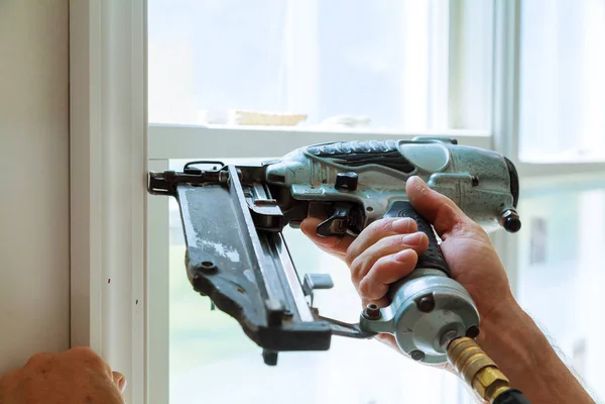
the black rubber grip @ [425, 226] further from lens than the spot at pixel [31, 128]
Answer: Yes
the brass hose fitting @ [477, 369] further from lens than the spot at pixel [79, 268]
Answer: No
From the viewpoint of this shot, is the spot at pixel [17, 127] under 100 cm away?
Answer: Yes
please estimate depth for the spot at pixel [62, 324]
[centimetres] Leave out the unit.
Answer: 54.2
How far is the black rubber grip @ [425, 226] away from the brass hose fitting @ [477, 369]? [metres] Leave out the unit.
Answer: 0.167
